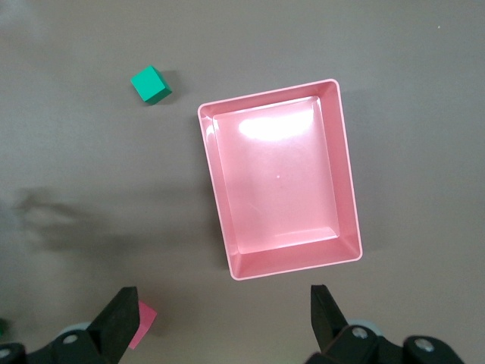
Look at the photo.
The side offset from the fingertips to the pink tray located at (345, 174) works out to 20 centimetres to the right.
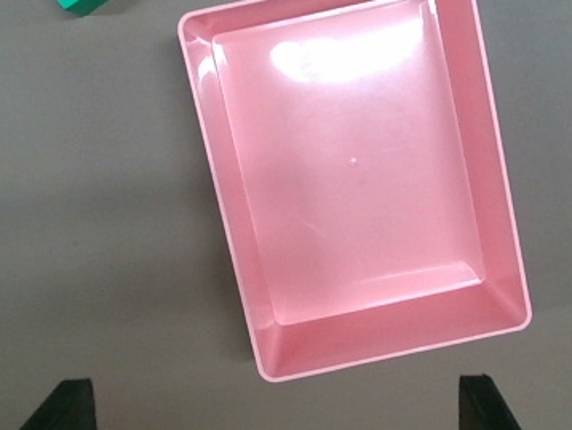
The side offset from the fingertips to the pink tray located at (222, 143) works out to 7 centimetres to the left.
